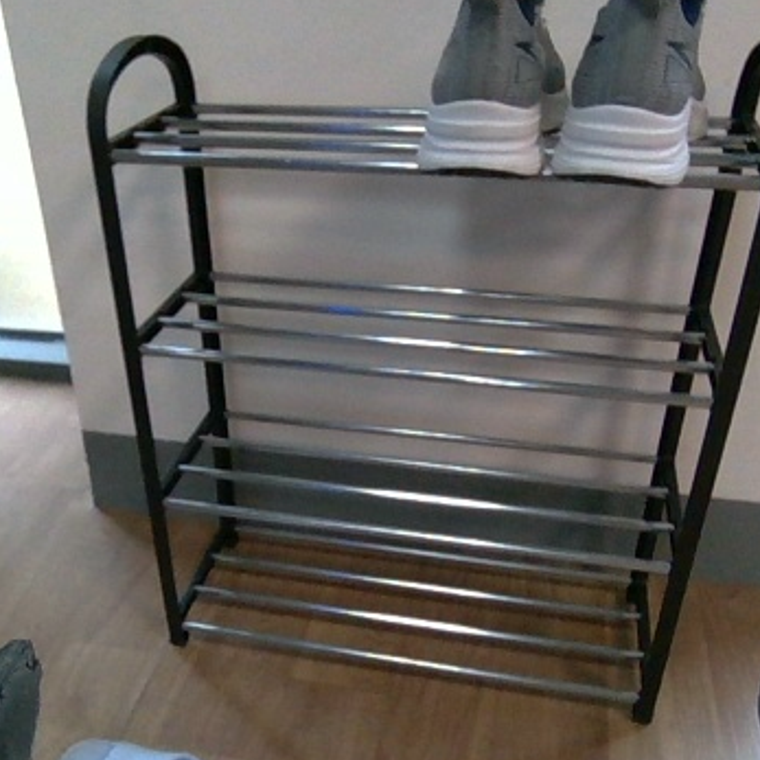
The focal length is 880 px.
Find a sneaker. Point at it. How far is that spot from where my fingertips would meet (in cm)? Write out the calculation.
Where the fingertips would meet: pixel (397, 670), depth ≈ 10.0 cm
Sneaker: pixel (638, 112), depth ≈ 53.4 cm
Forward = object depth - fingertip depth = 53.4 - 10.0 = 43.4 cm
Right of the fingertips ≈ 18.3 cm
Down from the fingertips ≈ -24.6 cm
Straight-line distance = √(forward² + right² + down²) = √(43.4² + 18.3² + (-24.6)²) = 53.1 cm
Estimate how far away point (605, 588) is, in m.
1.00
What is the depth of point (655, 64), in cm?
52.7
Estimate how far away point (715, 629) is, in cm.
96.1
